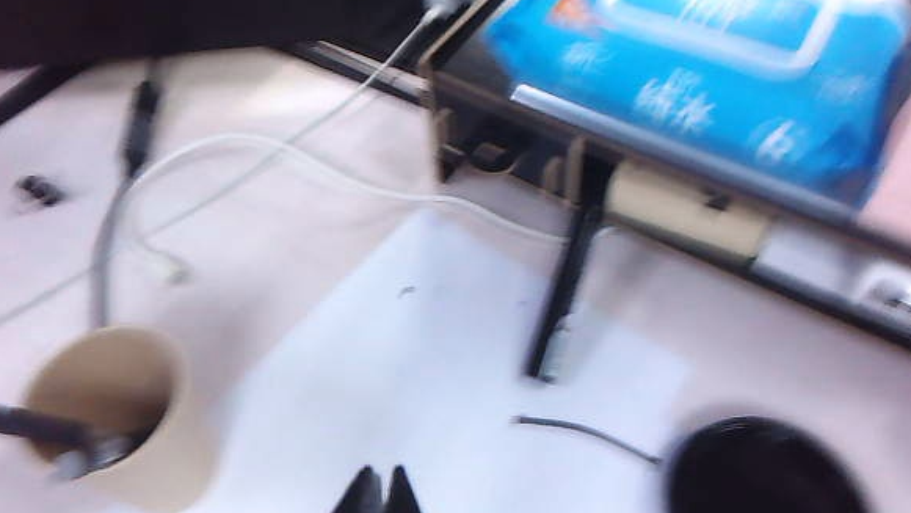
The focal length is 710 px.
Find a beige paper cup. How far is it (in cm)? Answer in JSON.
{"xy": [123, 377], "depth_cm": 37.3}
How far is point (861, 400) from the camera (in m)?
0.407
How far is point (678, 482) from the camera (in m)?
0.369
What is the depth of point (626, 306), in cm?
45.5
